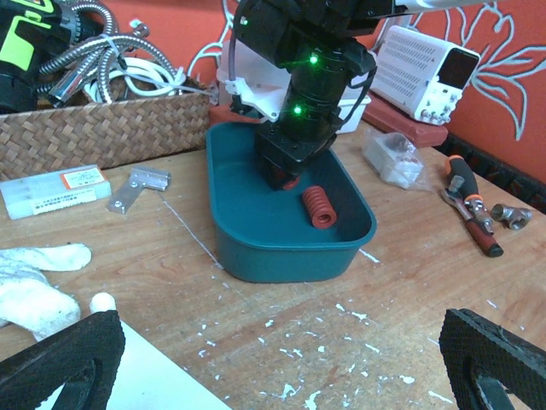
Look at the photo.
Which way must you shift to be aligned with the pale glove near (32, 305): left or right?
left
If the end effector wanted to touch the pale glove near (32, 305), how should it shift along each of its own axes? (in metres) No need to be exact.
left 0.18 metres; down 0.09 metres; forward 0.11 metres
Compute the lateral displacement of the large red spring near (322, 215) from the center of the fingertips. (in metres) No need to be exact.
right 0.05 metres
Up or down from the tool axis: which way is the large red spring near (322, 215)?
down
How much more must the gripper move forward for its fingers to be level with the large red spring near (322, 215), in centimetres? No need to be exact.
30 centimetres
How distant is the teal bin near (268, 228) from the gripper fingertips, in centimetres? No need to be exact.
29 centimetres
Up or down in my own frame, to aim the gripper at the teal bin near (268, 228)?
down
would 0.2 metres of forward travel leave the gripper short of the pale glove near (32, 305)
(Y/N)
N
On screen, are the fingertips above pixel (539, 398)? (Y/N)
Y
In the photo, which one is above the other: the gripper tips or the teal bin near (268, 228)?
the teal bin near (268, 228)
